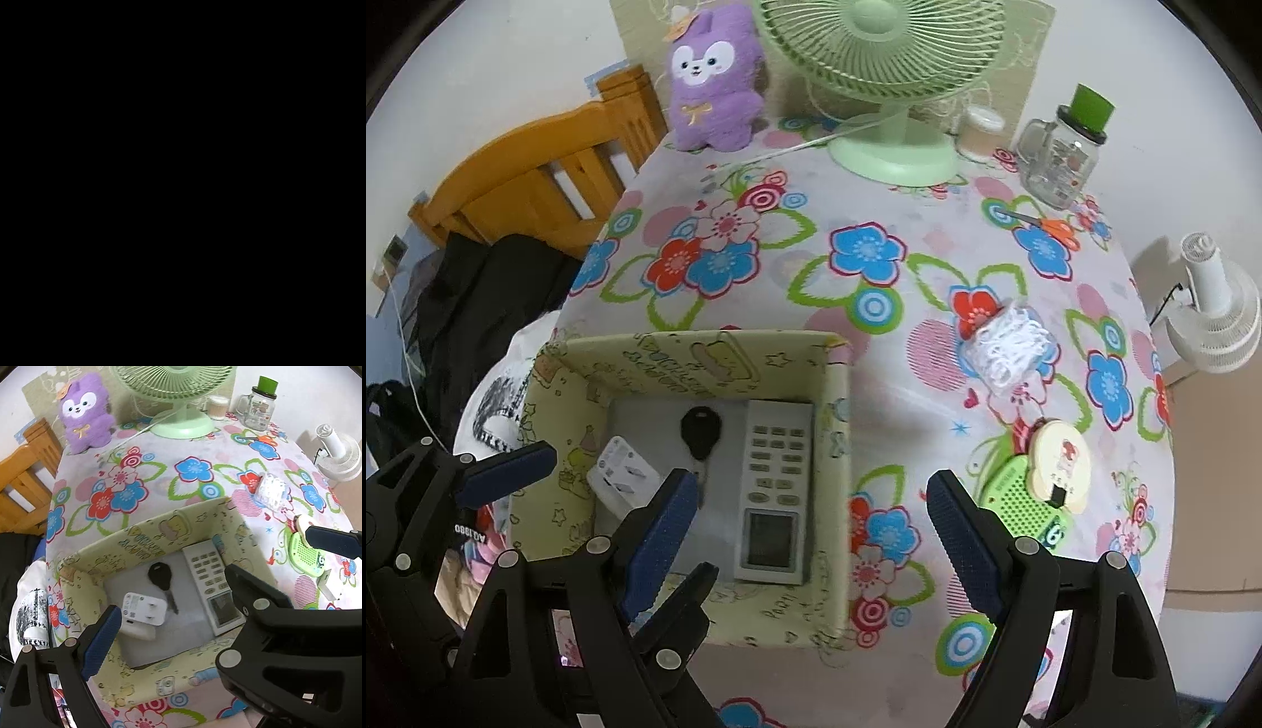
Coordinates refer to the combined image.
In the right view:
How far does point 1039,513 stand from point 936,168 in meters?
0.385

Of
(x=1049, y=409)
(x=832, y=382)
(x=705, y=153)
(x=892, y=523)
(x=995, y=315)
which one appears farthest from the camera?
(x=705, y=153)

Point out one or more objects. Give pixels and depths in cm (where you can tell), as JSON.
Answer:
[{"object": "yellow cartoon-print fabric box", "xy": [703, 350], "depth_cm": 17.9}, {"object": "white remote control", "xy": [776, 483], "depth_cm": 21.2}, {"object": "green perforated gadget", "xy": [1021, 499], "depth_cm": 21.9}, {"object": "black car key", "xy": [700, 432], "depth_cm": 24.4}, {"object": "purple plush rabbit", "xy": [714, 73]}, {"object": "pale green desk fan", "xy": [887, 85]}]

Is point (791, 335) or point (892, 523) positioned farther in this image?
point (892, 523)

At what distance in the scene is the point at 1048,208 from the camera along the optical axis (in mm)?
342

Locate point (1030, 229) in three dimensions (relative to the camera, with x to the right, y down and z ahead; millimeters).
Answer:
(265, -186, 325)

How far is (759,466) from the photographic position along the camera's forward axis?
215 mm

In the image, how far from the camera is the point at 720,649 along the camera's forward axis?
7.70 inches

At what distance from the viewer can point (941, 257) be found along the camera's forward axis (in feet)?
1.006

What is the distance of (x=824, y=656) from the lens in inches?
7.60

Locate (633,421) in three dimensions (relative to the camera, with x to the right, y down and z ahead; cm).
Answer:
(-14.2, 3.0, 24.9)

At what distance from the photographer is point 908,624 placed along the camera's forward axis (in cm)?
19.9

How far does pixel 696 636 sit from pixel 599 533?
0.195 m

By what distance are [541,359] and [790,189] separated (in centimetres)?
30.7

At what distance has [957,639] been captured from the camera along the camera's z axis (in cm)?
19.1

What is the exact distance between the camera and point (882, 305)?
28.8 cm

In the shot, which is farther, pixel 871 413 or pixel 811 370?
pixel 871 413

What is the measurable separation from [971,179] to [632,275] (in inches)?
16.67
